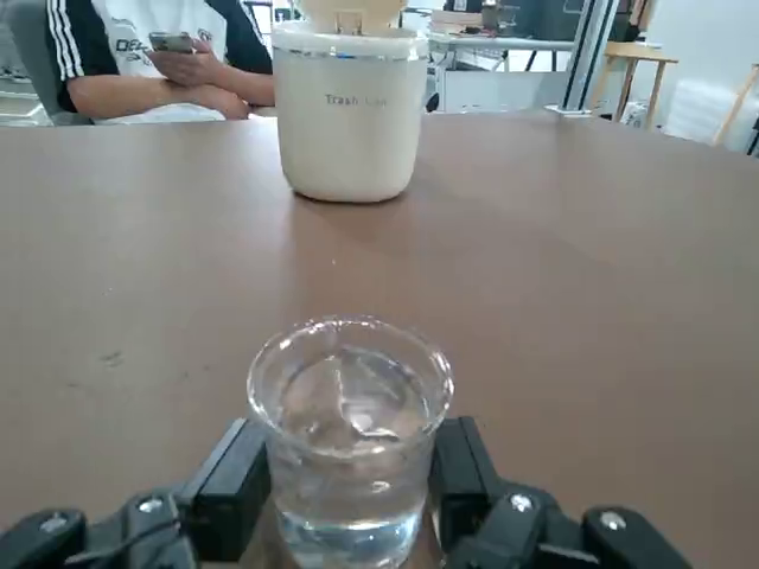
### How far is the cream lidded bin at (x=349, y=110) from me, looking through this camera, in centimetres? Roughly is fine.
36cm.

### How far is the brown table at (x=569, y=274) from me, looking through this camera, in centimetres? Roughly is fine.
34cm.

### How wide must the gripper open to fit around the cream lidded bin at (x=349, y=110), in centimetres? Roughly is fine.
13cm.

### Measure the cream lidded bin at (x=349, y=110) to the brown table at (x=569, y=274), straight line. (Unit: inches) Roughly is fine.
8in.

